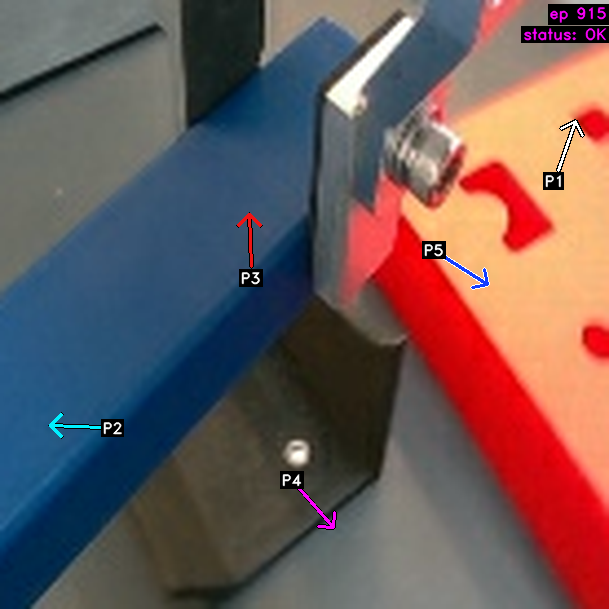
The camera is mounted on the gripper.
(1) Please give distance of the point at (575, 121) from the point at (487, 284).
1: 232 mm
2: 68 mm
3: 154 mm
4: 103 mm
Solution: 4
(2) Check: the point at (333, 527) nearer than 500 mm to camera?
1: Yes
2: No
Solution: 1
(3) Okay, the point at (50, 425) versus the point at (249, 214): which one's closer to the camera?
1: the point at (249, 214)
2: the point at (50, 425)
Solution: 2
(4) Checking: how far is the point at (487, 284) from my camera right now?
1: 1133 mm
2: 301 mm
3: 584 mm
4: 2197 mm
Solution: 2
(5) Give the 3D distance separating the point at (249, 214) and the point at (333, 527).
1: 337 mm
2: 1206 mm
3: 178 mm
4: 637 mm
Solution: 3
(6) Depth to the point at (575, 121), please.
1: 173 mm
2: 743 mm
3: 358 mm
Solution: 3
